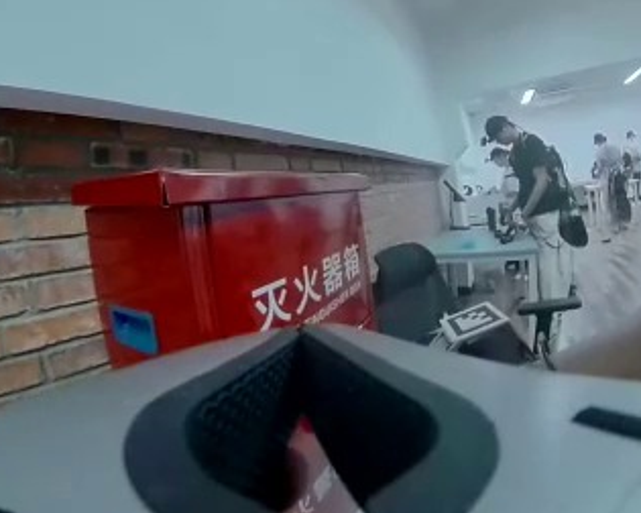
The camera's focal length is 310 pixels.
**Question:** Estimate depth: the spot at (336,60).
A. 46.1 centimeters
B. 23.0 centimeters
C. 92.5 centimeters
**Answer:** C

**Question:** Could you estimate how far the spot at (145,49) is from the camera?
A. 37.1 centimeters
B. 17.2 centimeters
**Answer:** A

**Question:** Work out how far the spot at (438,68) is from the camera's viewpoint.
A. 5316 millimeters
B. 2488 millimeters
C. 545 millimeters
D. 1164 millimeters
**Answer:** B

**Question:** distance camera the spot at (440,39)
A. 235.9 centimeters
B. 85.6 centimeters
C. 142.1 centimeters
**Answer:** A

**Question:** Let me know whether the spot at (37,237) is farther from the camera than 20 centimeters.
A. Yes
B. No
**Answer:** A

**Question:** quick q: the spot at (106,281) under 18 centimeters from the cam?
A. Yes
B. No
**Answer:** B

